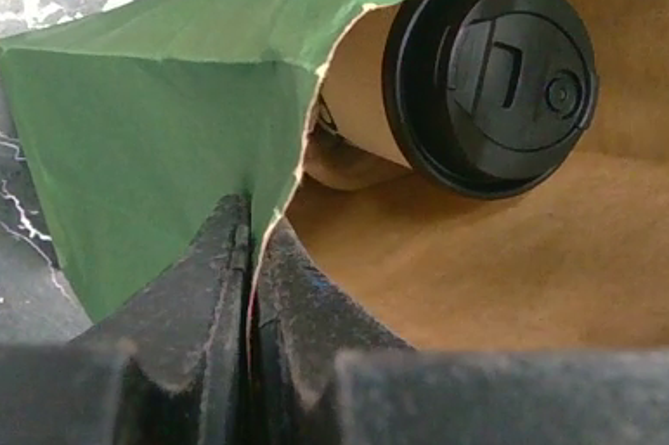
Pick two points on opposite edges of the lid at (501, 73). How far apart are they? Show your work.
Actual size ≈ 7.4 cm
Edge pixels: (395, 140), (581, 23)
Apparent size = √((581 - 395)² + (140 - 23)²) = 220 px
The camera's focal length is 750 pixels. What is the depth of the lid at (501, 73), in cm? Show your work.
Depth = focal length · actual size / apparent size = 750 · 7.4 / 220 = 25.2 cm
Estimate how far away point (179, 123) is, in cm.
14.5
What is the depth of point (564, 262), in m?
0.249
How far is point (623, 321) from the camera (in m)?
0.219
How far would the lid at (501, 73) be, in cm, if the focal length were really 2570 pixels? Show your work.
Depth = focal length · actual size / apparent size = 2570 · 7.4 / 220 = 86.4 cm
